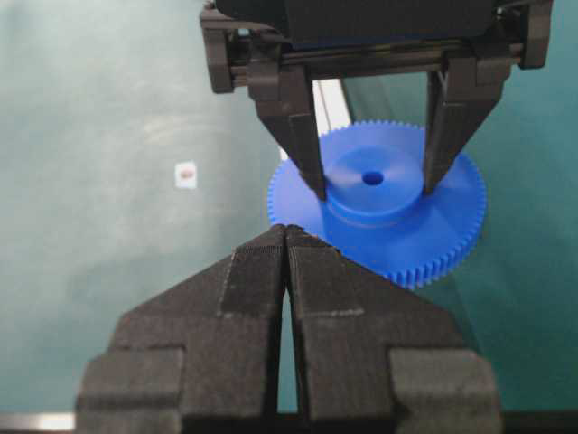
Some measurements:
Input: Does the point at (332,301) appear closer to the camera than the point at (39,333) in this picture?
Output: yes
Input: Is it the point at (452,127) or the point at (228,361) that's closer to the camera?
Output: the point at (228,361)
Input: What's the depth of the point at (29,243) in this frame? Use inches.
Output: approx. 18.0 in
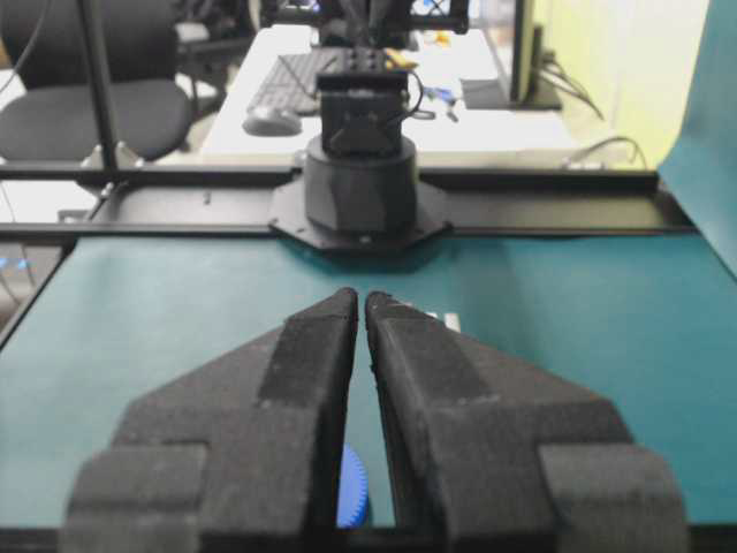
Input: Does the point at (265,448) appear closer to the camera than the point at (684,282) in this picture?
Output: yes
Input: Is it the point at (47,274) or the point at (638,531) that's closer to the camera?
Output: the point at (638,531)
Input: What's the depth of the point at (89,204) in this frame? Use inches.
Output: approx. 37.8 in
